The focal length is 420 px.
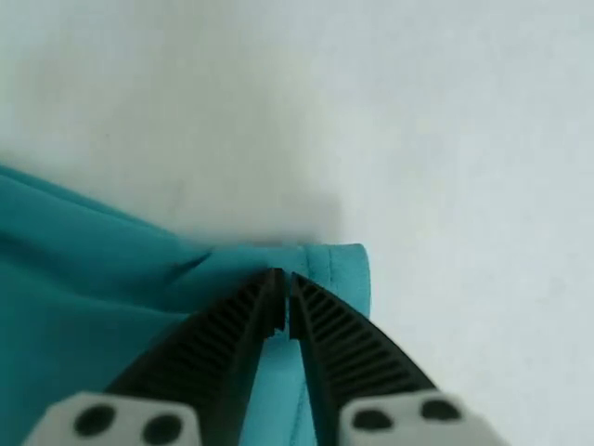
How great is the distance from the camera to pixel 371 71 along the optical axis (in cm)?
15.4

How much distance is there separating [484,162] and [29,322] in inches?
6.79

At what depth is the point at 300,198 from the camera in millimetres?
155

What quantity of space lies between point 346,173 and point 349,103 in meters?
0.026

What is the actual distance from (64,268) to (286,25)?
116 millimetres

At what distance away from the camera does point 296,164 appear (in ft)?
0.507

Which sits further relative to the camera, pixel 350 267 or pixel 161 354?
pixel 350 267

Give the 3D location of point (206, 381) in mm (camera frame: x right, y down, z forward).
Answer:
(-21, 33, 87)

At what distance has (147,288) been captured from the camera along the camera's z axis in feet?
0.481

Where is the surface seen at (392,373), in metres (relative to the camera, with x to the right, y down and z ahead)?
(0.018, 0.032, 0.089)

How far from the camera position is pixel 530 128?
156mm

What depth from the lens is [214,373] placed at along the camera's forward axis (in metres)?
0.089

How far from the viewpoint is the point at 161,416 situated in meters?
0.073

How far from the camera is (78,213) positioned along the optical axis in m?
0.145

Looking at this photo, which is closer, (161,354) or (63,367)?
(161,354)

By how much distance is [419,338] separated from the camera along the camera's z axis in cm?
15.8

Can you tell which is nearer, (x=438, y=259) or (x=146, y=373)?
(x=146, y=373)

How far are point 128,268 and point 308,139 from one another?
7.8 centimetres

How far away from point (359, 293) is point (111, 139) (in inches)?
4.12

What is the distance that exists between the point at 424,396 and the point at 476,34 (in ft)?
0.435

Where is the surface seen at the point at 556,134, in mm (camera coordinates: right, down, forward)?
(93, -33, 156)
